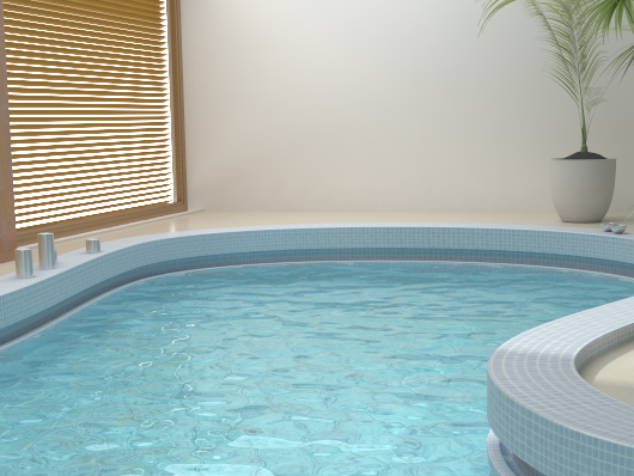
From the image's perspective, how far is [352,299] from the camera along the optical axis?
805 cm

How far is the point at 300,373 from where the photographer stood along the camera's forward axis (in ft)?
18.7

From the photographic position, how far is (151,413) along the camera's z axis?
195 inches

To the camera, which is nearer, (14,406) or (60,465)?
(60,465)

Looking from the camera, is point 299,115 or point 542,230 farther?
point 299,115

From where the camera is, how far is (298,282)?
8.94 metres

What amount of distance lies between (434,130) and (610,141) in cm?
195

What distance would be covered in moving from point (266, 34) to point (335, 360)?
24.7ft

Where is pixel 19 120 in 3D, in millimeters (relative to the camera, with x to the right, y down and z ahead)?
(-2864, -1134, 10177)

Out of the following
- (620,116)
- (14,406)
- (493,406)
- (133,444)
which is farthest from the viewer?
(620,116)

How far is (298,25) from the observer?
12.7 metres

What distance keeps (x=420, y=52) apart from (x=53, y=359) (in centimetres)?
731

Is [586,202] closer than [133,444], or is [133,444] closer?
[133,444]

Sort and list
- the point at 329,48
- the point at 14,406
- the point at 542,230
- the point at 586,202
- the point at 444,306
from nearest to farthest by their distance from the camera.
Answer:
1. the point at 14,406
2. the point at 444,306
3. the point at 542,230
4. the point at 586,202
5. the point at 329,48

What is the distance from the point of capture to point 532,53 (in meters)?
11.9

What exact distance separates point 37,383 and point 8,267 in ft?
9.65

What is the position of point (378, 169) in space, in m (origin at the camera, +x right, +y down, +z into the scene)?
(0.72, -0.81, 12.59)

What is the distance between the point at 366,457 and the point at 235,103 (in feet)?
30.2

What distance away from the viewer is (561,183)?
10864 mm

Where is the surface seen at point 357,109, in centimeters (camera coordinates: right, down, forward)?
(47, -151, 1259)

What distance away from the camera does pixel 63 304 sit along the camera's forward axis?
7741 mm

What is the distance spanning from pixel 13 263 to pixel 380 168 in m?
5.27

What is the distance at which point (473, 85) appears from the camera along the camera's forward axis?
1217 centimetres
